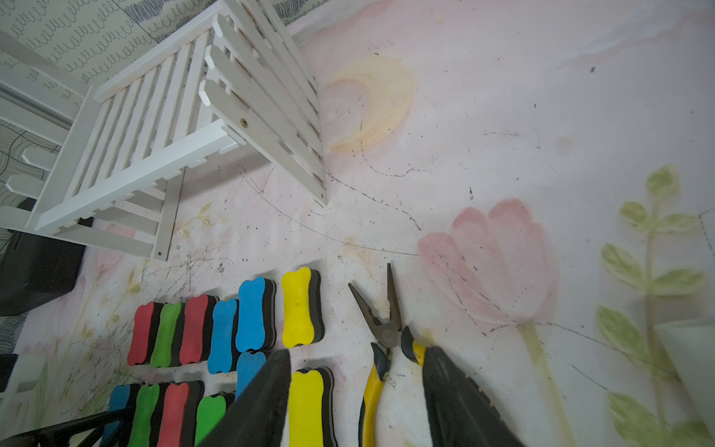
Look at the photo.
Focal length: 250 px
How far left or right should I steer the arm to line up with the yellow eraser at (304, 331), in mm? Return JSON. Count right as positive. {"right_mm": -50}
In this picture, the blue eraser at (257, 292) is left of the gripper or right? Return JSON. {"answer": "left"}
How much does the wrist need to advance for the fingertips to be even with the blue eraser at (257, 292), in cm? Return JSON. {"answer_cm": 15.4}
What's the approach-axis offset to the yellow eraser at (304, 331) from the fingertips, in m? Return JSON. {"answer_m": 0.108}
